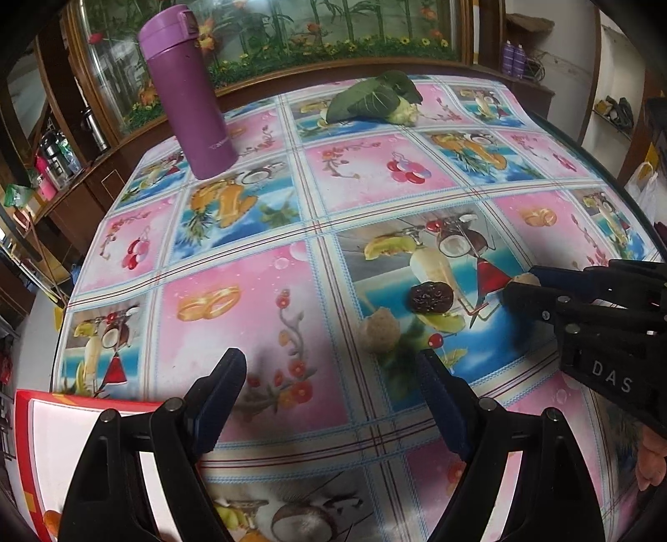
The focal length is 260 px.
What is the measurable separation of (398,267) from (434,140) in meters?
0.208

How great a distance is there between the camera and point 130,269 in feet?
0.667

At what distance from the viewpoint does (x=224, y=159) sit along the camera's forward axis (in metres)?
0.268

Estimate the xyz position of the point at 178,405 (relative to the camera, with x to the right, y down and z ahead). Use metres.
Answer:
(-0.053, 0.043, 0.071)

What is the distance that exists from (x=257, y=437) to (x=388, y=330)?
95 millimetres

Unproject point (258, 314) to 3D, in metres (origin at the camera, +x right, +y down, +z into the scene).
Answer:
(-0.046, 0.021, 0.158)

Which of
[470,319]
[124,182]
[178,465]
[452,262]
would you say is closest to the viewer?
[178,465]

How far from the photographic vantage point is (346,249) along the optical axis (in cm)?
17.8

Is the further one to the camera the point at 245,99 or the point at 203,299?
the point at 245,99

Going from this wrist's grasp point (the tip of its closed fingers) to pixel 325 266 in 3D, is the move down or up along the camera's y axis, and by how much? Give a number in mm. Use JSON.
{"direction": "up", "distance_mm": 45}

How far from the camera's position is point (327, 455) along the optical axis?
10.7cm

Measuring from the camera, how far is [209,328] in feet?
0.514

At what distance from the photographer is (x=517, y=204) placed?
0.187 m

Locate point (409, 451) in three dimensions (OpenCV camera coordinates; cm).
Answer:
(3.9, 8.4, 10.3)

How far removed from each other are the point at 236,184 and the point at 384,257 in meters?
0.183

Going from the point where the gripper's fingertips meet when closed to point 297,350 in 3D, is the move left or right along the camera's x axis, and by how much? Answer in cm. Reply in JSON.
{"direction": "left", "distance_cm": 1.9}

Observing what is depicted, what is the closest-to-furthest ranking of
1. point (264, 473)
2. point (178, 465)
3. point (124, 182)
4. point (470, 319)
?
point (178, 465), point (264, 473), point (470, 319), point (124, 182)

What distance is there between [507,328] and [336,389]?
109 millimetres

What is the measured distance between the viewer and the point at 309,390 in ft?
0.423

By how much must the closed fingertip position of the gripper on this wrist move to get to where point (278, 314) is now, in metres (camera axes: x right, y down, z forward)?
(-0.032, -0.015, 0.026)

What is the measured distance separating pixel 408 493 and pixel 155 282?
0.239 metres

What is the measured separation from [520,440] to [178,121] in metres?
0.356

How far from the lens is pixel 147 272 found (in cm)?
19.7

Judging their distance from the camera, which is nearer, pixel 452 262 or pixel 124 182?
pixel 452 262

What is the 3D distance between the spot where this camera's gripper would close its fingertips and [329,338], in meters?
0.014

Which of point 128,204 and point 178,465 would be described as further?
point 128,204

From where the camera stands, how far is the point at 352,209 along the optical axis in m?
0.201
